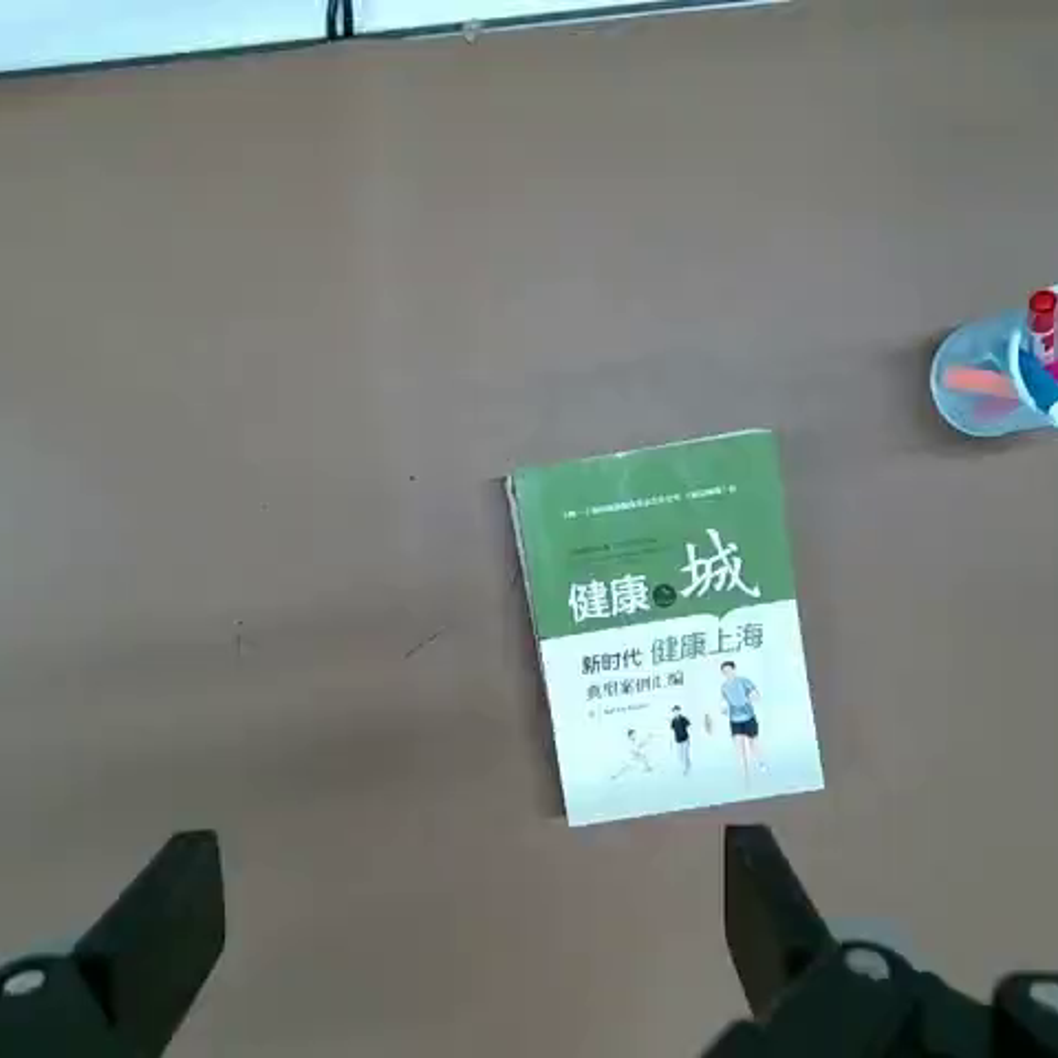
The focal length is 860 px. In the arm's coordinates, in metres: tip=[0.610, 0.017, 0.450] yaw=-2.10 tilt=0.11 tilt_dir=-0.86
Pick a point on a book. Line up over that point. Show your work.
Book: at (653, 549)
Where the gripper would land: (496, 603)
Error right in the picture ≈ 0.103 m
Error up in the picture ≈ 0.037 m
Picture right, in the arm's axes = (cos(yaw), sin(yaw)) = (cos(-2.10), sin(-2.10)) = (-0.505, -0.863)
Picture up, in the arm's axes = (-sin(yaw), cos(yaw)) = (0.863, -0.505)
Move = error right × picture right + error up × picture up = 0.103 × (-0.505, -0.863) + 0.037 × (0.863, -0.505) = (-0.020, -0.108) m
Goal = tip + move = (0.610, 0.017) + (-0.020, -0.108) = (0.590, -0.091) m
Distance to move = √((-0.020)² + (-0.108)²) = 0.110 m
Lined up already (within 0.02 m)? 0.110 ≥ 0.02, so no
